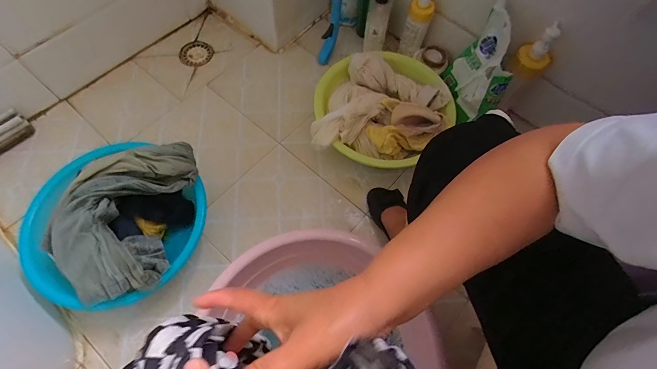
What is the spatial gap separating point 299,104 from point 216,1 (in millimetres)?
482

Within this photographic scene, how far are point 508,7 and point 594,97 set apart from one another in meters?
0.346

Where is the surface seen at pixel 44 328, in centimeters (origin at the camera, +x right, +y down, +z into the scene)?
(-55.5, 28.2, 64.8)

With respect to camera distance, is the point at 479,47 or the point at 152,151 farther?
the point at 479,47

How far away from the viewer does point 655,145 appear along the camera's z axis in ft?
0.655

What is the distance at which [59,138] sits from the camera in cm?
89.7

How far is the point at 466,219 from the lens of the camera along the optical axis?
0.261 metres

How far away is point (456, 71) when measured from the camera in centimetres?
98.3

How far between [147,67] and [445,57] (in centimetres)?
90.5

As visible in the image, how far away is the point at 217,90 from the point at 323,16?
0.450 meters

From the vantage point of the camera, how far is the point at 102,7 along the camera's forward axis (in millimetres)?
904

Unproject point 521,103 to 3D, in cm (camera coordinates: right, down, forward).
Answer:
(62.4, -26.3, 107.7)

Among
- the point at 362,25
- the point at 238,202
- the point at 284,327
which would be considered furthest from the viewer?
the point at 362,25

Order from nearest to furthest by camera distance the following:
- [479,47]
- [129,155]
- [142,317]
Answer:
[129,155]
[142,317]
[479,47]

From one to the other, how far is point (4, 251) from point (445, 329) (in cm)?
96.8

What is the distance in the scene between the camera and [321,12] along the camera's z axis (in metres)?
1.124

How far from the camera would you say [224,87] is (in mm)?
996

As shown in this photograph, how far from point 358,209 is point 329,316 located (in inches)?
24.50

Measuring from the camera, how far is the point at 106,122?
0.913 metres

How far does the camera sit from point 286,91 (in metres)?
0.983

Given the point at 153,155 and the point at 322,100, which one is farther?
the point at 322,100

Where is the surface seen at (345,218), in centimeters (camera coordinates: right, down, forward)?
(4.3, 8.6, 83.6)

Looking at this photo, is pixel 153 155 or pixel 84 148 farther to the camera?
pixel 84 148
